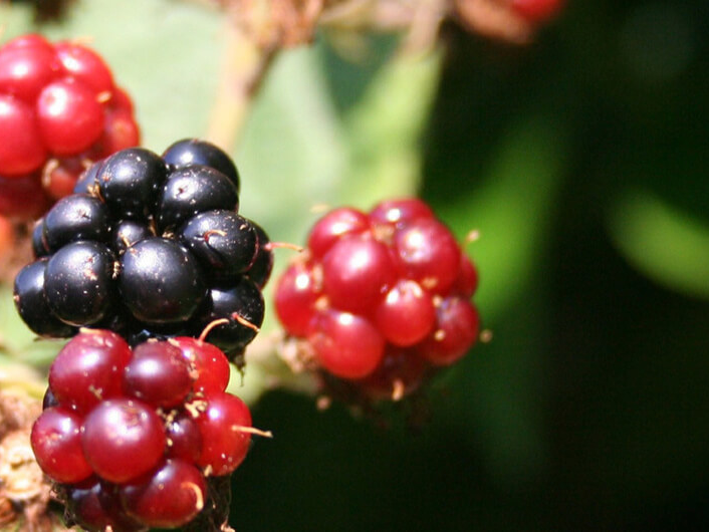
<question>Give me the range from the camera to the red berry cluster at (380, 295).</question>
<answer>121 mm</answer>
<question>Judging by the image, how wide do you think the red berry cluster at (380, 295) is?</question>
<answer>14 mm</answer>
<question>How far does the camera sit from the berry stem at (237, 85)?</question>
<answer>137 mm</answer>
